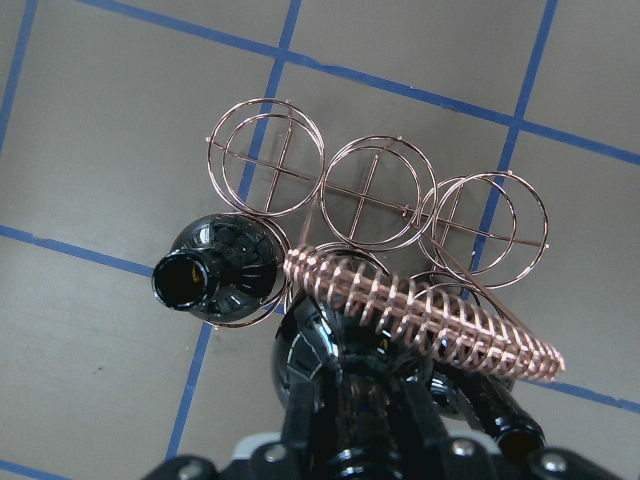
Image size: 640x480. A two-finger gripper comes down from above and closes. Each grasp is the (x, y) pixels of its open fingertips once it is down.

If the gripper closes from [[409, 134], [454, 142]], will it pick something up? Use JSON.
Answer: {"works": false, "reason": "slips"}

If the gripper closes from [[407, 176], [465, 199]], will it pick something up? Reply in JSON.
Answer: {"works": true}

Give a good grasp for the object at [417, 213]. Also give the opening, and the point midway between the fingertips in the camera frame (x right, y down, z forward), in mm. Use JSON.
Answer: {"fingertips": [[402, 190], [449, 198]], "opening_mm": 44, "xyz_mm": [92, -39, 424]}

